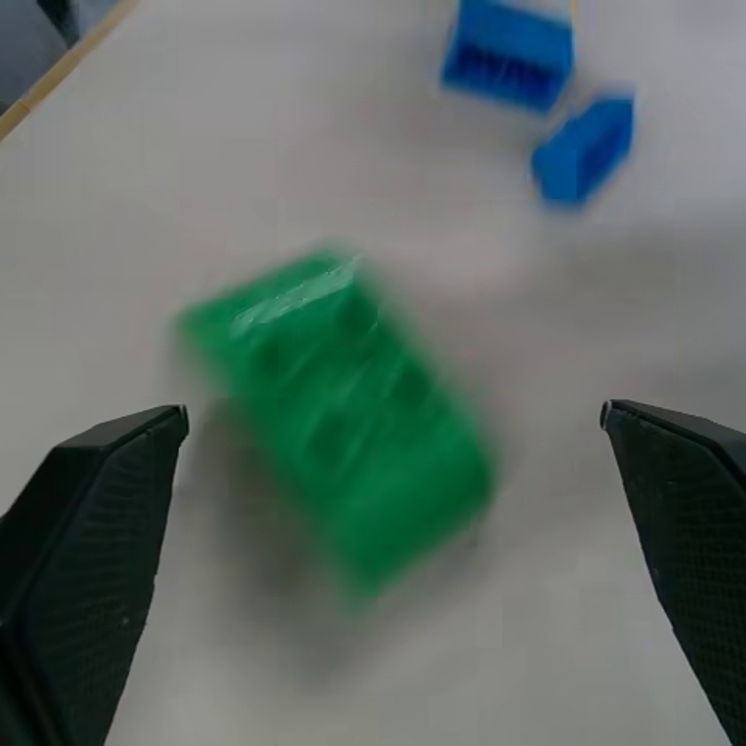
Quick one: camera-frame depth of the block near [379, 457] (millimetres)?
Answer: approximately 98 mm
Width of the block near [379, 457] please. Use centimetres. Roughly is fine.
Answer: approximately 3 cm
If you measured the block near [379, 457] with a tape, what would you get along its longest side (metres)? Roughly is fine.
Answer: approximately 0.06 m
